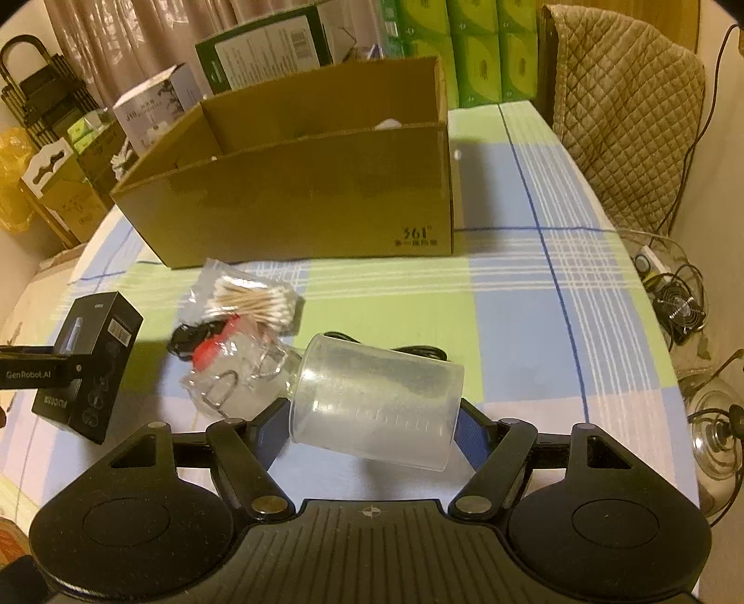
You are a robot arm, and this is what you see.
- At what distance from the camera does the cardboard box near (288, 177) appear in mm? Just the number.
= 246
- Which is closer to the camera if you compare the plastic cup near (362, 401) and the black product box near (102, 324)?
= plastic cup
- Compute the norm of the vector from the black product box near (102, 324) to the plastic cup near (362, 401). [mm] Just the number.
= 247
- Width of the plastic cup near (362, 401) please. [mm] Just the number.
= 44
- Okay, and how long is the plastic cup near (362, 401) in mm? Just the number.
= 63
